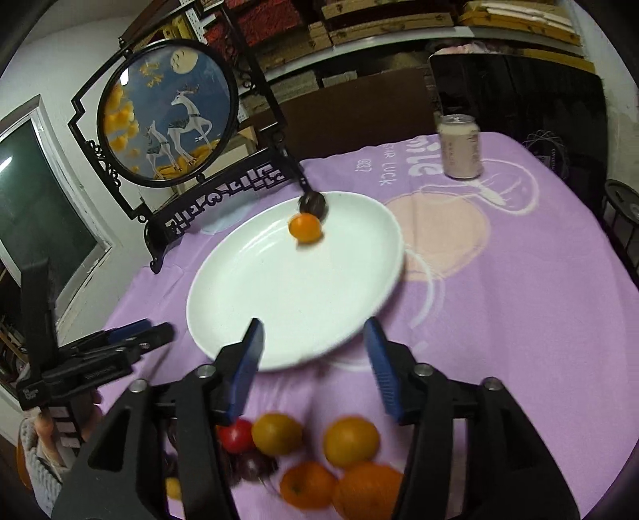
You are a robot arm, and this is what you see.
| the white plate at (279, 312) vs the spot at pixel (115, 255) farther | spot at pixel (115, 255) |
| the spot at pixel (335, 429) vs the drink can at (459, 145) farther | drink can at (459, 145) |
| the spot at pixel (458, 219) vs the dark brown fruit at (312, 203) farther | dark brown fruit at (312, 203) |
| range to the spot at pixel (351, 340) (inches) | 8 |
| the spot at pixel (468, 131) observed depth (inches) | 10 |
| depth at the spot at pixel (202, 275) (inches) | 12 |
